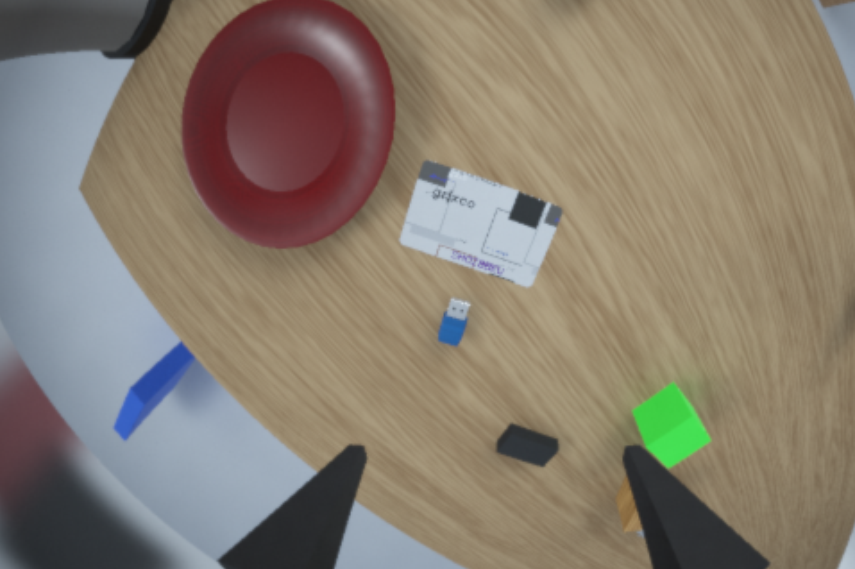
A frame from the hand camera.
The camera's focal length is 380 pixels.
You point straight at the card near (480, 224) after moving 0.009 m to the left and 0.061 m up.
For the TCP to aim directly at the plate near (288, 120), the required in-plane correction is 0.125 m to the left and 0.130 m up.
Straight-line range from the fingertips to the USB stick near (453, 322): 0.119 m.
To bring the tool in line with the block near (526, 446), nudge it right.
